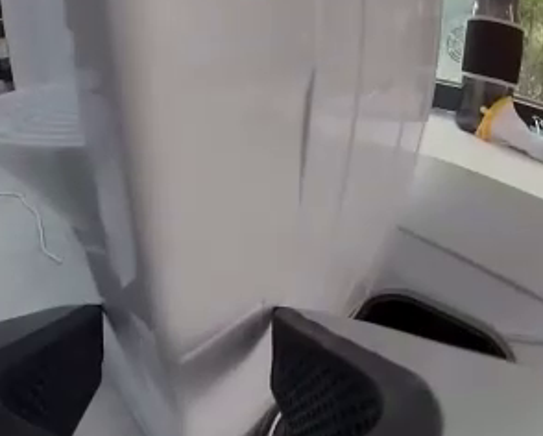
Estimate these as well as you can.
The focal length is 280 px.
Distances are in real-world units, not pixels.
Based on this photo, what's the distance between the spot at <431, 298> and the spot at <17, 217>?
1.08 metres

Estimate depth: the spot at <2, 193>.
0.77 metres

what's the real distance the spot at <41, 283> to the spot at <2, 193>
0.62 metres

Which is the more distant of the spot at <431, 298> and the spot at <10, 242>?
the spot at <10, 242>

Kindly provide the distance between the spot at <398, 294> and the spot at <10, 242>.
0.93 metres

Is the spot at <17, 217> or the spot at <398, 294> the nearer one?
the spot at <398, 294>

